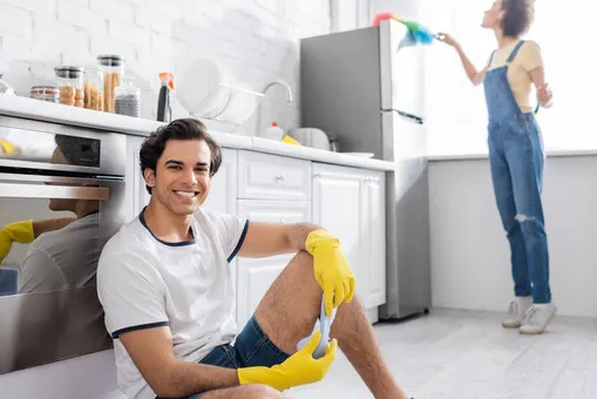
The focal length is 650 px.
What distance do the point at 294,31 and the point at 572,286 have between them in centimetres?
219

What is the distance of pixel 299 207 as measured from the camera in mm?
2733

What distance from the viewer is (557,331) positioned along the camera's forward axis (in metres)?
3.29

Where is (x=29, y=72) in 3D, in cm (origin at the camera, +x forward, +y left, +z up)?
(217, 91, 43)

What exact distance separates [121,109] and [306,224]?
0.88m

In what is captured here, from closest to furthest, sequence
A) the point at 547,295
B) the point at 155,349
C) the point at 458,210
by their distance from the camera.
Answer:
1. the point at 155,349
2. the point at 547,295
3. the point at 458,210

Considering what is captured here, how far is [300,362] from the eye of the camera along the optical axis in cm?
131

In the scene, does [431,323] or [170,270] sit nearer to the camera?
[170,270]

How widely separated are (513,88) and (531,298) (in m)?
1.13

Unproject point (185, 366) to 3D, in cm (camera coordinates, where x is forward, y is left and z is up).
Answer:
(125, 22, -32)

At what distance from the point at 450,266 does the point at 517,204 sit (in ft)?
2.64

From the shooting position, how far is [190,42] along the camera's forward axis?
9.76 ft

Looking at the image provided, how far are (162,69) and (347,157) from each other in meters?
0.94

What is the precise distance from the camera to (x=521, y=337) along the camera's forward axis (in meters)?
3.13

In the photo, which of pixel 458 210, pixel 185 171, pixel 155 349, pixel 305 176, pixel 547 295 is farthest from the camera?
pixel 458 210

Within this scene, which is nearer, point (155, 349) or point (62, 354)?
point (155, 349)

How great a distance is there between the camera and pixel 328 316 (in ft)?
4.88

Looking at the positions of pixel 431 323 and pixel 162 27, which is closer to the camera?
pixel 162 27

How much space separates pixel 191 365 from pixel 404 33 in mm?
2910

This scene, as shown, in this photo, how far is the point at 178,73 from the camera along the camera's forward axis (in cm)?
290

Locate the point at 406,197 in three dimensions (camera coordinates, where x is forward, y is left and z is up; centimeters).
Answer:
(373, -62, 1)

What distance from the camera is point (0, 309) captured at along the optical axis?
4.72 feet

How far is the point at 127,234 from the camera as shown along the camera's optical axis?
1.43m
